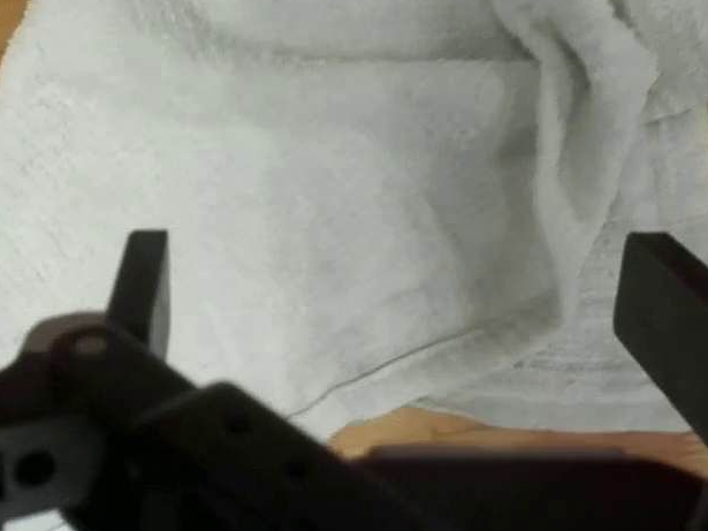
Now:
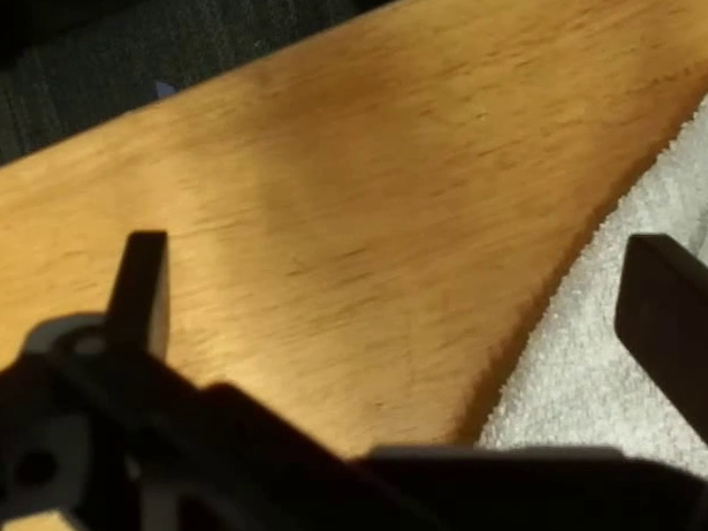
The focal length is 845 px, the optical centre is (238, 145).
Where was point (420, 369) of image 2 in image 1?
out of view
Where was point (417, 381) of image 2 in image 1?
out of view
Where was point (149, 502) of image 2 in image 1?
on the gripper
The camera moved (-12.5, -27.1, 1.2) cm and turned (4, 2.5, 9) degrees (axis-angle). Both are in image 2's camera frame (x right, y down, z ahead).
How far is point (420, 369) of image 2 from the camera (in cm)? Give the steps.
Same point in image 1: out of view, so can't triangulate
Depth ≈ 26.4 cm
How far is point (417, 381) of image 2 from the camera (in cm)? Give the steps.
Same point in image 1: out of view, so can't triangulate
Depth ≈ 26.4 cm
